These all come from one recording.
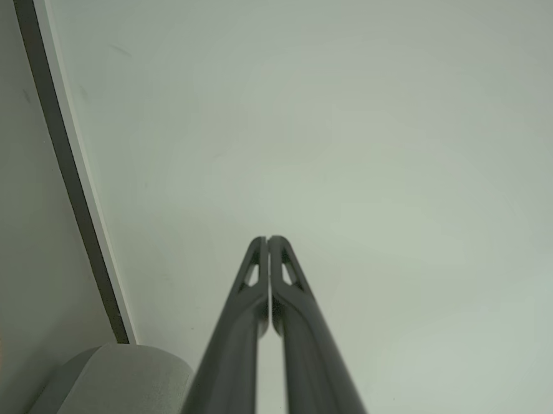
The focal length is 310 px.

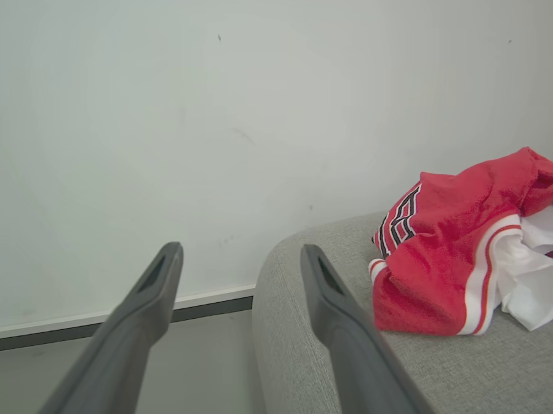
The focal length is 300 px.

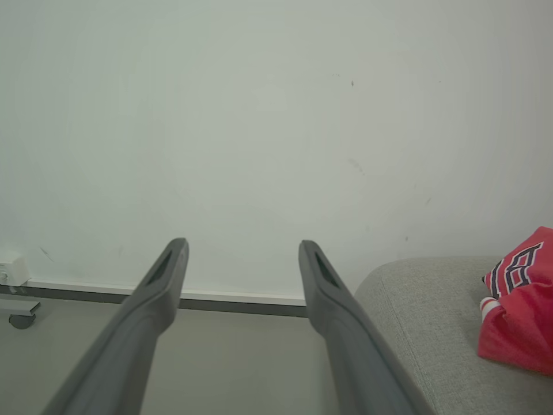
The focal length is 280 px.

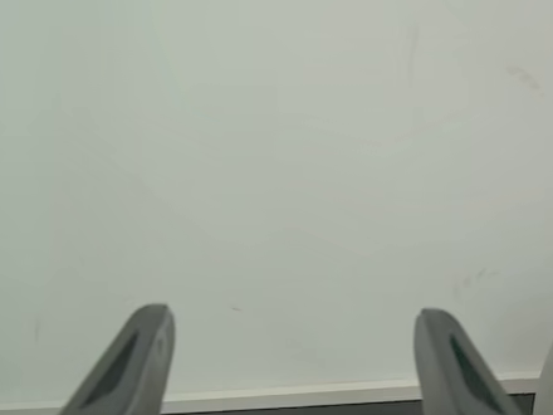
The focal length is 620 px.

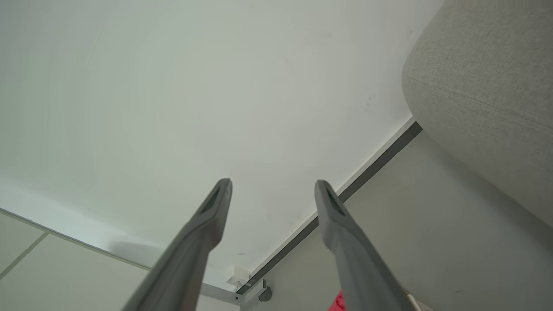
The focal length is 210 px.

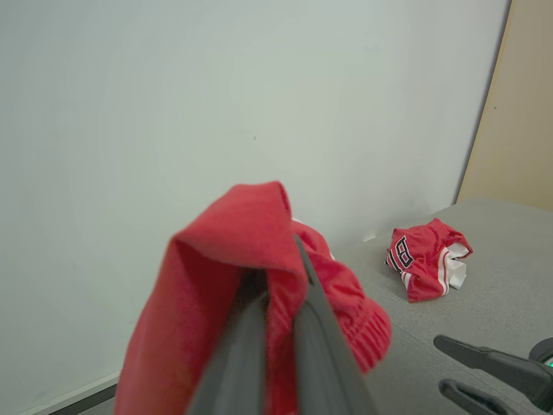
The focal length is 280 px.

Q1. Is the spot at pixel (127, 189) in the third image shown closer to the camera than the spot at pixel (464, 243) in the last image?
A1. Nope

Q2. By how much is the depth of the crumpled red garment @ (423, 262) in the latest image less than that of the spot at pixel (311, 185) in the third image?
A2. 116 millimeters

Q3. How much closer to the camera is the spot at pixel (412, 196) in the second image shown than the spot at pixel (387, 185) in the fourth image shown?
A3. 385 millimeters

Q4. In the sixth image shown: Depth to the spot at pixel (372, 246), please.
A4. 708 millimeters

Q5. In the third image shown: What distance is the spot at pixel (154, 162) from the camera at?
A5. 660 millimeters

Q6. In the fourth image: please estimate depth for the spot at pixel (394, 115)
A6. 647 millimeters

